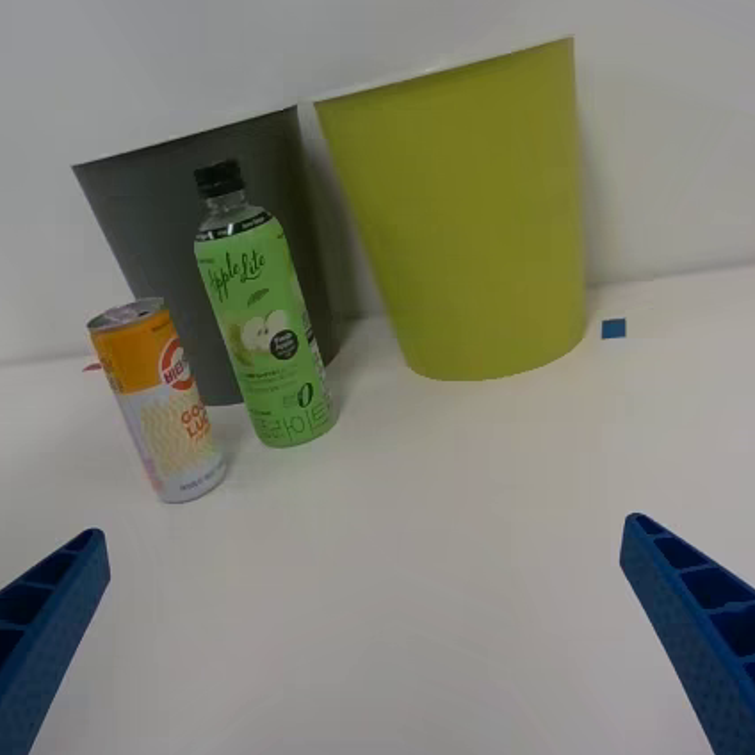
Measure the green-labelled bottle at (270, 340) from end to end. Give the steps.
Physical size ~ 20.3 cm
Edges: (213, 166), (304, 440)
Size in pixels = sqrt((304 - 213)**2 + (440 - 166)**2) = 289 px
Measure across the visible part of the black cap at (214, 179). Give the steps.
Physical size ~ 2.9 cm
Edges: (196, 185), (239, 173)
Size in pixels = sqrt((239 - 196)**2 + (185 - 173)**2) = 45 px
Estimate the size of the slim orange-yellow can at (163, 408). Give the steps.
Physical size ~ 13.8 cm
Edges: (122, 306), (198, 496)
Size in pixels = sqrt((198 - 122)**2 + (496 - 306)**2) = 205 px
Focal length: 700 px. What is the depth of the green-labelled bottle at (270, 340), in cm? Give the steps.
Distance = focal length * physical size / size in pixels = 700 * 20.3 / 289 = 49.2 cm
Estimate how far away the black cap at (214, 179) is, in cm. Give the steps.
Distance = focal length * physical size / size in pixels = 700 * 2.9 / 45 = 45.1 cm
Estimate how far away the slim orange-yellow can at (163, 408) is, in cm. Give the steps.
Distance = focal length * physical size / size in pixels = 700 * 13.8 / 205 = 47.1 cm
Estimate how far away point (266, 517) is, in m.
0.44
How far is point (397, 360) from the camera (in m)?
0.61
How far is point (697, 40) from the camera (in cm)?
55.2
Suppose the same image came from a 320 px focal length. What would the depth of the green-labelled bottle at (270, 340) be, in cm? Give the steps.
Distance = focal length * physical size / size in pixels = 320 * 20.3 / 289 = 22.5 cm
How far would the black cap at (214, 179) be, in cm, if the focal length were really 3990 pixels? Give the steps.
Distance = focal length * physical size / size in pixels = 3990 * 2.9 / 45 = 257.1 cm
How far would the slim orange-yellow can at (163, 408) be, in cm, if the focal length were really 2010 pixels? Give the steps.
Distance = focal length * physical size / size in pixels = 2010 * 13.8 / 205 = 135.3 cm
